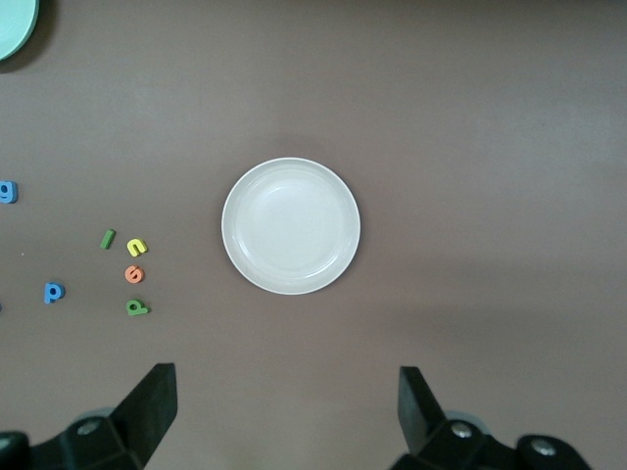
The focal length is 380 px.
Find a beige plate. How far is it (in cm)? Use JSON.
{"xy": [291, 225], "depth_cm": 56.1}
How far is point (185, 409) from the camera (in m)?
0.620
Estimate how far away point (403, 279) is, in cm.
57.4
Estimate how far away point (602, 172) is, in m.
0.542
